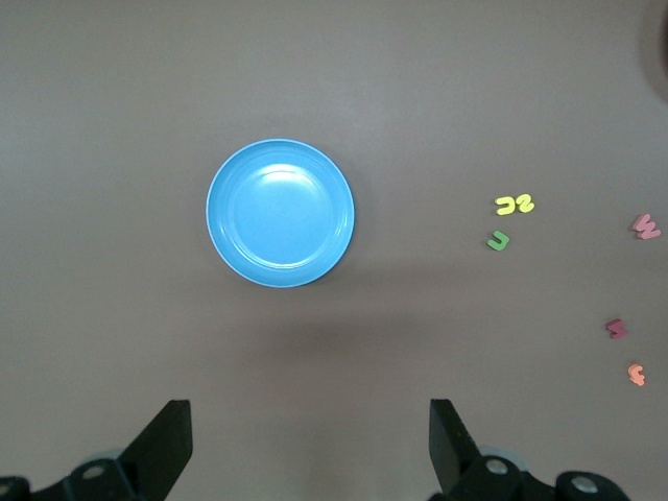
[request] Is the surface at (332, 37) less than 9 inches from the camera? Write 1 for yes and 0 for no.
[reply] 0
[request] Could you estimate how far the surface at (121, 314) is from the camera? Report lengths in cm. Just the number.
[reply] 59.0
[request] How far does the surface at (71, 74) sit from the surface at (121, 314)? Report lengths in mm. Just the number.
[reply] 335
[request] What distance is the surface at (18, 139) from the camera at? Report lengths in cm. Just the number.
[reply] 55.0
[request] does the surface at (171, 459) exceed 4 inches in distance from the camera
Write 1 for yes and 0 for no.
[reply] 1
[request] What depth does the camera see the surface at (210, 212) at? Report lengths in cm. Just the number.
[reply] 53.9
